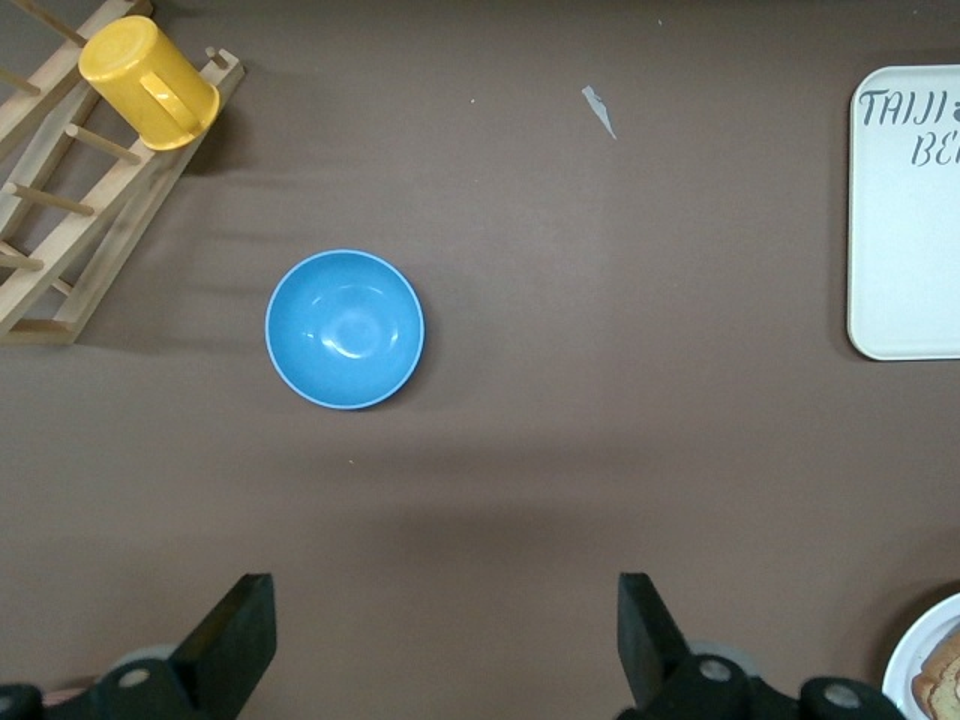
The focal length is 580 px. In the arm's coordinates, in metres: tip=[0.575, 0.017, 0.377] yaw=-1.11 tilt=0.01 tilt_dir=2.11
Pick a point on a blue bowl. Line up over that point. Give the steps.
Blue bowl: at (345, 315)
Where the gripper would land: (480, 396)
Error right in the image ≈ -0.121 m
Error up in the image ≈ 0.078 m
Image right, in the arm's axes = (cos(yaw), sin(yaw)) = (cos(-1.11), sin(-1.11)) = (0.445, -0.896)
Image up, in the arm's axes = (-sin(yaw), cos(yaw)) = (0.896, 0.445)
Move = error right × image right + error up × image up = -0.121 × (0.445, -0.896) + 0.078 × (0.896, 0.445) = (0.016, 0.143) m
New position = tip + move = (0.575, 0.017) + (0.016, 0.143) = (0.591, 0.160) m
Length of the move = √(0.016² + 0.143²) = 0.144 m
Lined up before moving (within 0.02 m)? 0.144 ≥ 0.02, so no
